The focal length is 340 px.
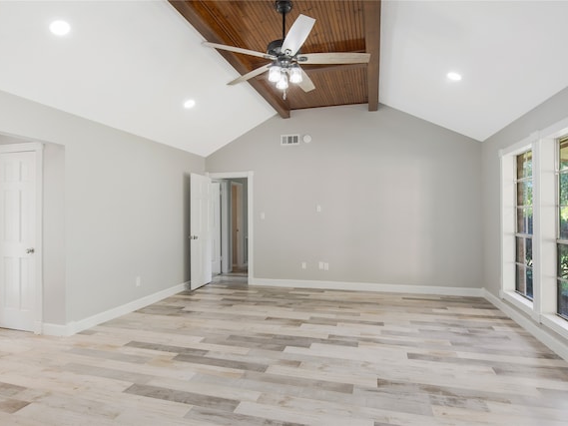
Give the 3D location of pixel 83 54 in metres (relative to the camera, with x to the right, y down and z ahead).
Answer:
(-1.79, -1.42, 3.00)

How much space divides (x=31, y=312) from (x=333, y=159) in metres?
4.75

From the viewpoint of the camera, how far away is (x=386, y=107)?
18.5ft

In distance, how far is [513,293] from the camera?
4319 millimetres

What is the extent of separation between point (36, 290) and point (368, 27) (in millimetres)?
4384

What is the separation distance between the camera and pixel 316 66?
4200 millimetres

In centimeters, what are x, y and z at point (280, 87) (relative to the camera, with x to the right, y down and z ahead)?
(-4, -115, 311)

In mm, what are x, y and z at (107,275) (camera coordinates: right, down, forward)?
(-2198, 782, 4192)

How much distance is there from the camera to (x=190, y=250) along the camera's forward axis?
19.6 ft

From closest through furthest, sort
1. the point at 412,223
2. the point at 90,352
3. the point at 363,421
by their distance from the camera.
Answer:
1. the point at 363,421
2. the point at 90,352
3. the point at 412,223

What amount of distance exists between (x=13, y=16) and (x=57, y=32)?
11.9 inches

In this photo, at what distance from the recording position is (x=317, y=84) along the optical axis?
16.0 feet

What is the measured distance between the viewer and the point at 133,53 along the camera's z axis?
10.8 feet

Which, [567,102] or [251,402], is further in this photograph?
[567,102]

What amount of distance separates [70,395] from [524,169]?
5204mm

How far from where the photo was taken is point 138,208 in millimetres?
4737

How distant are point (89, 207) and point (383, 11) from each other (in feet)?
12.1

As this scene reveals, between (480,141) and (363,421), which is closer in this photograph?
(363,421)

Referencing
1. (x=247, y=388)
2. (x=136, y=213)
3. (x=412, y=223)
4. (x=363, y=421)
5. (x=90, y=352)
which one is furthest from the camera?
(x=412, y=223)

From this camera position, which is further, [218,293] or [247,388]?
[218,293]

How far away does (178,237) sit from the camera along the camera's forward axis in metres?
5.70

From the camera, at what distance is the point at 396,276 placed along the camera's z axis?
5.61m

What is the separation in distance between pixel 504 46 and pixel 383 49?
47.7 inches
